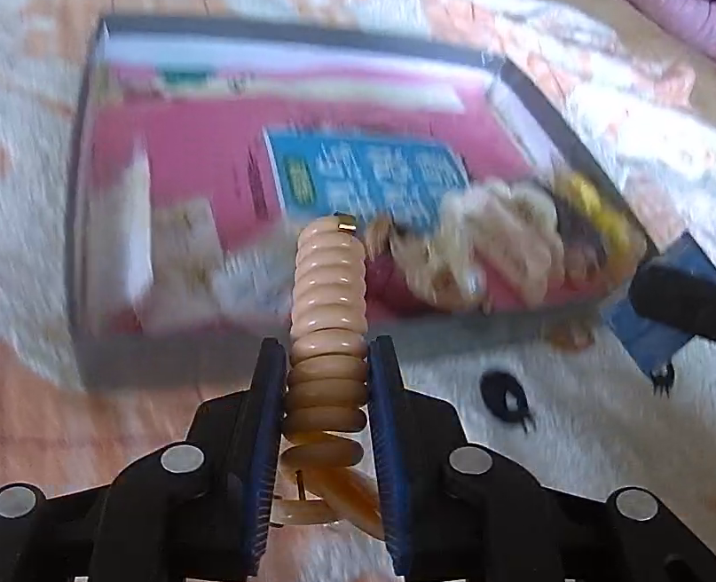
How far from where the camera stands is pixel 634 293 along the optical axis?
165 mm

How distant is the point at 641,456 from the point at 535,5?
579 millimetres

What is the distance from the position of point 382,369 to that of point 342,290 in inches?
1.04

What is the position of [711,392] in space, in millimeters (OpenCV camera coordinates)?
(210, 66, 273)

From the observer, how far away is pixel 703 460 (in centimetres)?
23.7

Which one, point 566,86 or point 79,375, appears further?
point 566,86

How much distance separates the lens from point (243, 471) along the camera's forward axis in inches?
3.19

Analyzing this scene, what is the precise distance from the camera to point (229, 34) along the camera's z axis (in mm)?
310

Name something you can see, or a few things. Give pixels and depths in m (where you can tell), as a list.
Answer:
- tray [112, 34]: 0.279 m
- beige ribbed bead string [328, 300]

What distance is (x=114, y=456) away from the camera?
0.167 metres

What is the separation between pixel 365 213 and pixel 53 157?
164 mm

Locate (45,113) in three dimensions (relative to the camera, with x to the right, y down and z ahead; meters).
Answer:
(-0.173, -0.095, 0.255)

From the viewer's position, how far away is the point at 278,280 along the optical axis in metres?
0.199

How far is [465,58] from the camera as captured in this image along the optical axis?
381 mm

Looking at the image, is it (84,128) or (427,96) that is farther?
(427,96)

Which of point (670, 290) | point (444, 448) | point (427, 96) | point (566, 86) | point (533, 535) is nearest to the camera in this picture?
point (533, 535)

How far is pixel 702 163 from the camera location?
0.481m

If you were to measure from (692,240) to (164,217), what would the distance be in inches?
8.40
